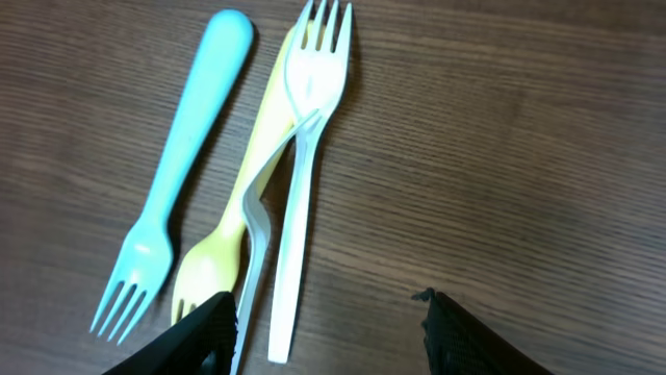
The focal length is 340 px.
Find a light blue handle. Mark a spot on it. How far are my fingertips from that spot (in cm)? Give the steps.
Where the fingertips would meet: pixel (329, 308), depth ≈ 9.5 cm
Light blue handle: pixel (230, 32), depth ≈ 15.1 cm
Forward = object depth − fingertip depth = 15.1 − 9.5 = 5.6 cm
Right of the fingertips ≈ -4.5 cm
Down from the fingertips ≈ -10.4 cm
Distance = √(forward² + right² + down²) = √(5.6² + (-4.5)² + (-10.4)²) = 12.6 cm
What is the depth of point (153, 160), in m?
0.16
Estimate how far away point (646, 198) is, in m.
0.14
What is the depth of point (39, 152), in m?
0.17
